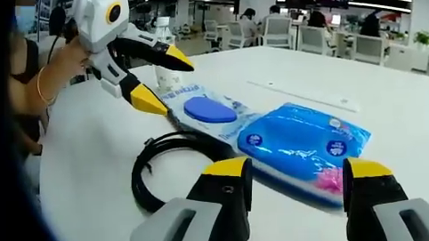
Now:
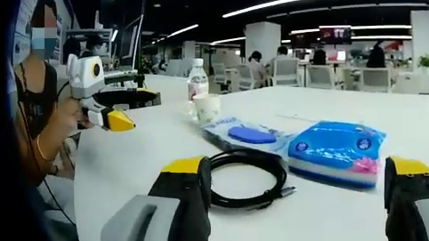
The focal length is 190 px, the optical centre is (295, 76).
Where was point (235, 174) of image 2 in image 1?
[176, 164]
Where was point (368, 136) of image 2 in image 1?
[343, 138]
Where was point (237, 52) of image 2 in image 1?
[231, 8]
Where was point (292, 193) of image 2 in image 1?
hidden
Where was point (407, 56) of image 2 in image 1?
[403, 29]
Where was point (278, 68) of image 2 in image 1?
[269, 26]
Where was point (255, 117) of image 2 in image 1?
[226, 84]
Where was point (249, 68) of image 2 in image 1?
[240, 26]
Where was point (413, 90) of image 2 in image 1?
[406, 65]
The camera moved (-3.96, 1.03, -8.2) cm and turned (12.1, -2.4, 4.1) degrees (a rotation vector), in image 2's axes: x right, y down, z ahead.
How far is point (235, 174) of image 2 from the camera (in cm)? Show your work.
Same point in image 1: (176, 164)
Lens distortion: too large to triangulate
Depth ≈ 24.3 cm
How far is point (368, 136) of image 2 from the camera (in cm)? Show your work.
Same point in image 1: (343, 138)
Lens distortion: too large to triangulate
Depth ≈ 24.2 cm
